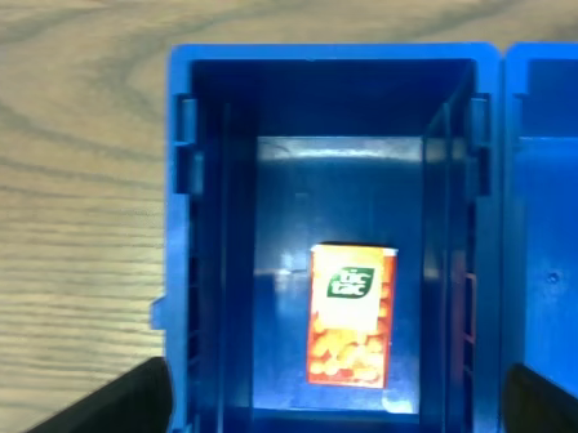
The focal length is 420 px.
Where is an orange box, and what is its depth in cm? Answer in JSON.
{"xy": [352, 268], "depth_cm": 16.5}
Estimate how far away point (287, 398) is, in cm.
20.6
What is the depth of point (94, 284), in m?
0.212
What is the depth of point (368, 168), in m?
0.208
